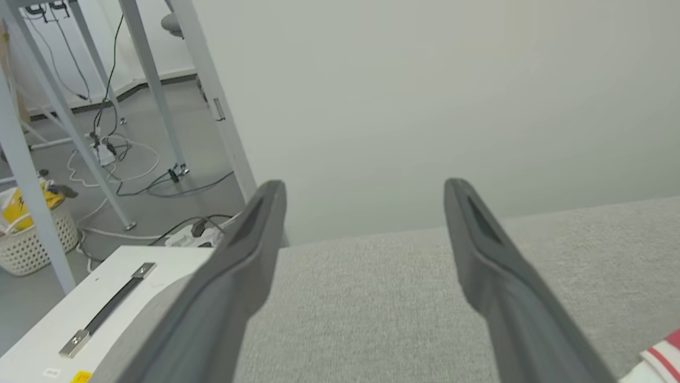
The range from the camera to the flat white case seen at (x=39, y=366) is 60 centimeters.
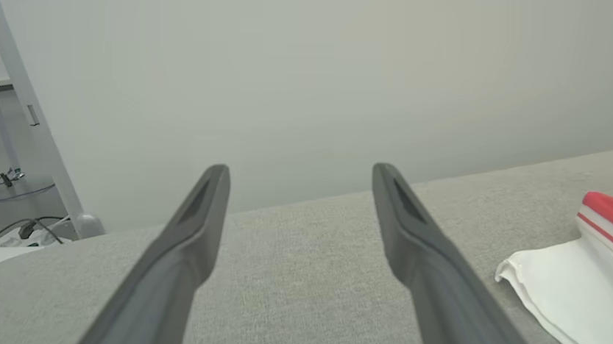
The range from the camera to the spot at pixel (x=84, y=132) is 56 centimeters.
